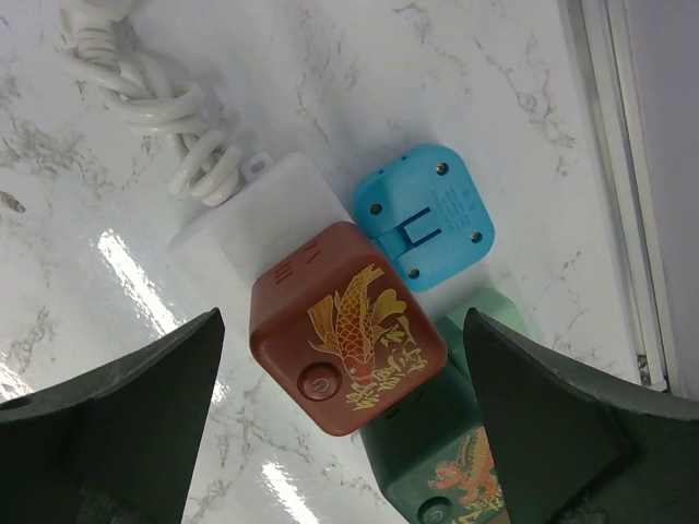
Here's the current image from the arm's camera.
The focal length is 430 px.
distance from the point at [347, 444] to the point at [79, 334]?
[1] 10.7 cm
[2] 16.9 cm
[2]

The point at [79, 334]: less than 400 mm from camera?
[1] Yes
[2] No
[1]

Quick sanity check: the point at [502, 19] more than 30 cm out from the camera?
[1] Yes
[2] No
[2]

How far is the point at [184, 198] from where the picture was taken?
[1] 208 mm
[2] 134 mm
[1]

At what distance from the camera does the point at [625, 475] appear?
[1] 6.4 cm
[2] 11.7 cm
[1]

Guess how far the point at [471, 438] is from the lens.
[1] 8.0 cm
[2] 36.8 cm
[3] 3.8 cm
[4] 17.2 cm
[4]

